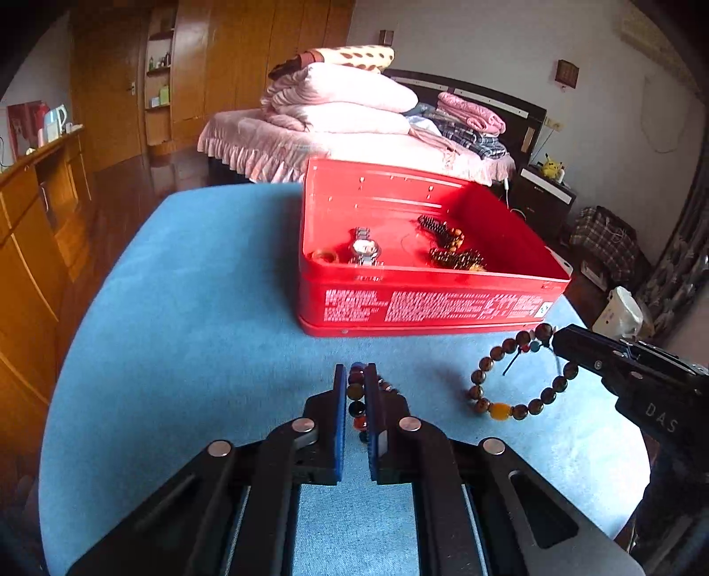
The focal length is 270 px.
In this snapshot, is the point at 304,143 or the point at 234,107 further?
the point at 234,107

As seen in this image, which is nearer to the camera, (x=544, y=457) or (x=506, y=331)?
(x=544, y=457)

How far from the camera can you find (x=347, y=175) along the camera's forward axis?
33.3 cm

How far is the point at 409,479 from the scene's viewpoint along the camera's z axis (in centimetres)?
6.5

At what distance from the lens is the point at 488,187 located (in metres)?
1.670

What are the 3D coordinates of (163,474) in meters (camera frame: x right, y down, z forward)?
(-0.115, 0.104, 0.108)

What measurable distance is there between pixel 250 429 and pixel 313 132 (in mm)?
1089

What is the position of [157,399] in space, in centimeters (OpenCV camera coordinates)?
(-13.5, 6.7, 14.2)

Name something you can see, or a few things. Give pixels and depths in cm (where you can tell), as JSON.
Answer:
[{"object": "blue cloth table", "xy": [199, 310], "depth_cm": 20.3}, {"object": "watch", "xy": [366, 251], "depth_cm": 26.3}, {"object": "open red tin", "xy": [421, 306], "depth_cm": 19.1}, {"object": "multicoloured bead bracelet", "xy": [356, 393]}]

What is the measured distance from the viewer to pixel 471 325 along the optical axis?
218mm

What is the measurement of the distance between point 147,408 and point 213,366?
0.061 meters

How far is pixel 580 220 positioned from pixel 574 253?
0.276 meters

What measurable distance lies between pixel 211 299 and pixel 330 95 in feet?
3.415

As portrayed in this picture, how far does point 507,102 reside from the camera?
164.6 centimetres

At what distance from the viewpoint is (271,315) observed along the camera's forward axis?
21.2cm

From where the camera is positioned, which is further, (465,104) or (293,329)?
(465,104)

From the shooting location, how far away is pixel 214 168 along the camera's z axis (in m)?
1.846

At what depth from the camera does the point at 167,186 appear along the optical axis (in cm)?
164.3
